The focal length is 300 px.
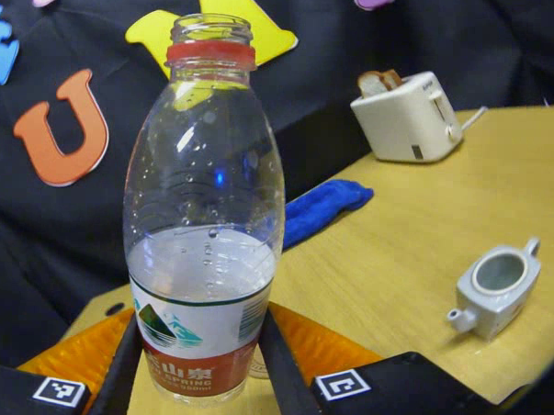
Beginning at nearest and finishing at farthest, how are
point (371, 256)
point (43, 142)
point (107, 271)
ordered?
point (371, 256) < point (43, 142) < point (107, 271)

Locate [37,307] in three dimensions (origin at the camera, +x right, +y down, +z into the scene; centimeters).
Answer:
(-63.2, 34.1, 56.9)

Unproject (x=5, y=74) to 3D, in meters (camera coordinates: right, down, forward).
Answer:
(-0.681, -0.397, 0.440)

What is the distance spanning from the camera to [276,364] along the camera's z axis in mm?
100

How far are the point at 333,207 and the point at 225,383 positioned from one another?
0.372 m

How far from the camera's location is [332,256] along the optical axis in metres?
0.361

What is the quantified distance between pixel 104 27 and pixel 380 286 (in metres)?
0.757

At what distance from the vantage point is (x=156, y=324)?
3.78 inches

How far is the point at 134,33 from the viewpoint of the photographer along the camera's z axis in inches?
18.67

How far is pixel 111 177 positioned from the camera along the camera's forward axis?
1.864 feet

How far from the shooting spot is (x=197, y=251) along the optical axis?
0.283 feet

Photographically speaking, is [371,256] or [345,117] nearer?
[371,256]

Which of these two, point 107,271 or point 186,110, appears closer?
point 186,110

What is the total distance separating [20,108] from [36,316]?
65.0cm

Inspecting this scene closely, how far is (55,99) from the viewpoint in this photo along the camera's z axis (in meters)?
0.498

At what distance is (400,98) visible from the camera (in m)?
0.420

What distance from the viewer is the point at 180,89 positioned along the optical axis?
0.084m

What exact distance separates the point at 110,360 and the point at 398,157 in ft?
1.831

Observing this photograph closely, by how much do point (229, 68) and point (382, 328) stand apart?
0.233m

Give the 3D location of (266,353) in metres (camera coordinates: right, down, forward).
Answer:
(0.000, 0.073, 0.115)

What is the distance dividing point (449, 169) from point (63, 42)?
0.865m

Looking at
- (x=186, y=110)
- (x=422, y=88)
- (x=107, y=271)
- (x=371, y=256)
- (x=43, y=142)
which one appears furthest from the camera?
(x=107, y=271)

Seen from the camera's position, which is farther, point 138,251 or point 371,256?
point 371,256
